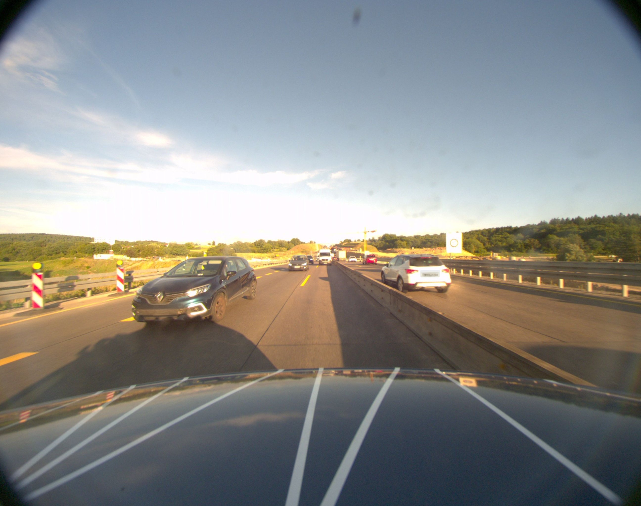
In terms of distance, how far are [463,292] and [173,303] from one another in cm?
725

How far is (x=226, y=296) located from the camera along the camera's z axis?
20.5 feet

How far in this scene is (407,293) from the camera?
7.75 metres

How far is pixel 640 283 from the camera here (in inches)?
273

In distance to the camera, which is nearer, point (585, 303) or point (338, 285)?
point (585, 303)

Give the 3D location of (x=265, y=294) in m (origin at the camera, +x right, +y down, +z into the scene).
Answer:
(-2.43, 1.65, 9.65)

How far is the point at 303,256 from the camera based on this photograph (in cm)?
2309

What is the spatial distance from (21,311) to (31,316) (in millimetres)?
2377

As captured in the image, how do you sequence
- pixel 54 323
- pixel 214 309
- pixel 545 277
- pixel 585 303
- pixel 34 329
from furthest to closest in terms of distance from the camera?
pixel 545 277 → pixel 585 303 → pixel 54 323 → pixel 34 329 → pixel 214 309

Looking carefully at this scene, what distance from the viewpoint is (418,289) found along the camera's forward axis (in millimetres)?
6784

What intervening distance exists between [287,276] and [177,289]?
12.6 metres

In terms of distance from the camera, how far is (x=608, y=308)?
658cm

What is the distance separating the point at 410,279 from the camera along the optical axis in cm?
754

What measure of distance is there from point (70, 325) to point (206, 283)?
389cm

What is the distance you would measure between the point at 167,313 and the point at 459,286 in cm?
746

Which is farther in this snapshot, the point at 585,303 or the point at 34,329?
the point at 585,303

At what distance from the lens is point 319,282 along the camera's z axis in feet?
44.1

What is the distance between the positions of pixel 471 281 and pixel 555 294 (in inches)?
215

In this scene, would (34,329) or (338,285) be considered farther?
(338,285)

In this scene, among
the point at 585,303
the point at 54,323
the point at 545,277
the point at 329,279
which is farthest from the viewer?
the point at 329,279

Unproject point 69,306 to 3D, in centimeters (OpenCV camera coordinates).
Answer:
(-864, 174, 769)

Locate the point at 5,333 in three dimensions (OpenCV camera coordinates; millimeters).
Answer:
(-7391, 1826, 5265)

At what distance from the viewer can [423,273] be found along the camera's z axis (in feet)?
22.5
